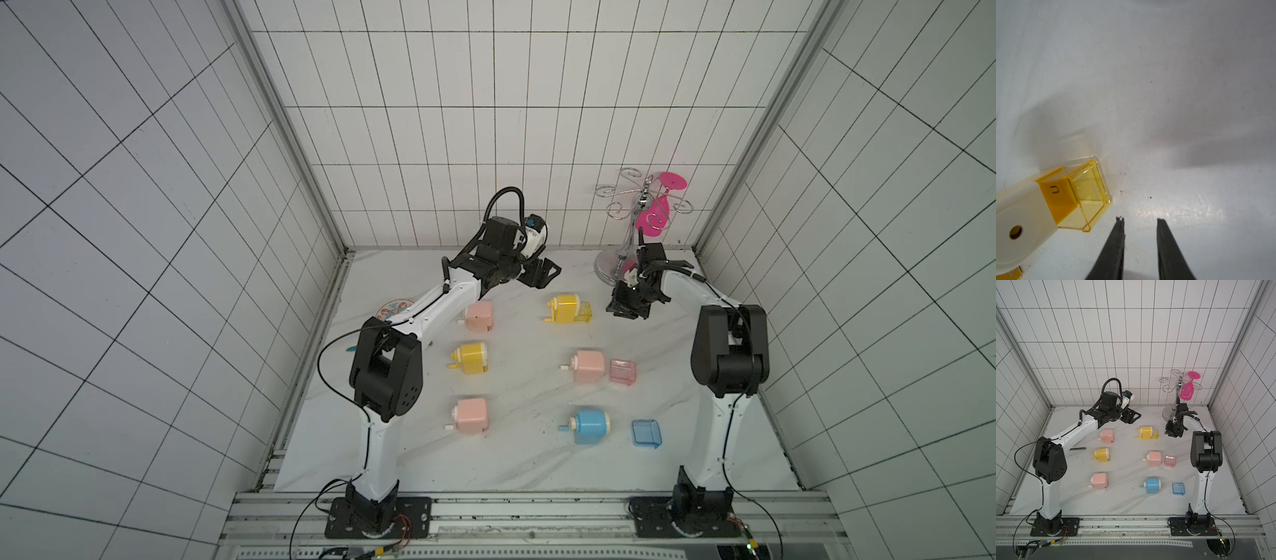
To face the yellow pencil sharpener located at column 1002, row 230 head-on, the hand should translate 3.8 inches to the left and 0.5 inches down.
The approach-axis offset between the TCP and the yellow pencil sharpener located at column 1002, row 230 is 0.3 inches.
